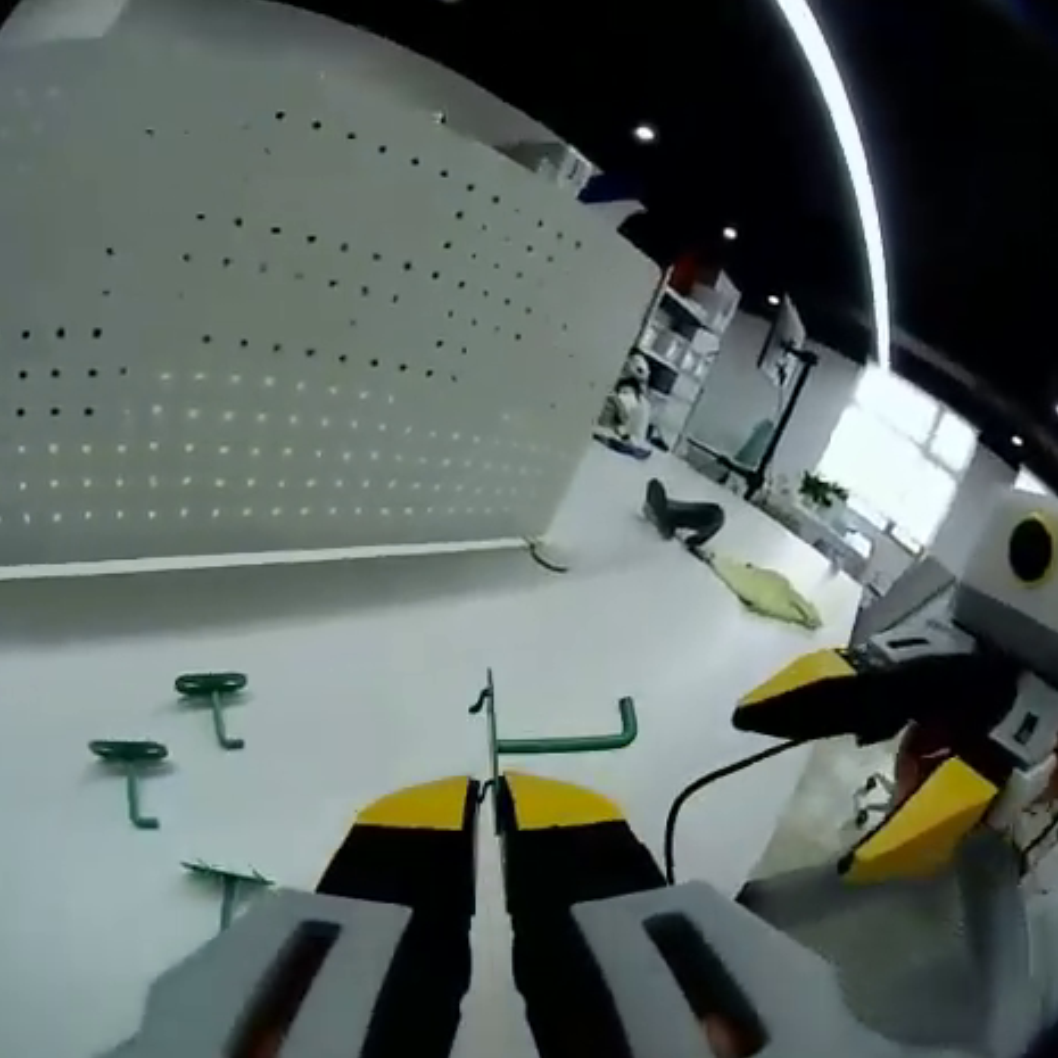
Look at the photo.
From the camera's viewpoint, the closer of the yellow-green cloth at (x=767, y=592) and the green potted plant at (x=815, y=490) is the yellow-green cloth.
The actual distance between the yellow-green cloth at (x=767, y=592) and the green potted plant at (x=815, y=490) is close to 328.7 cm.
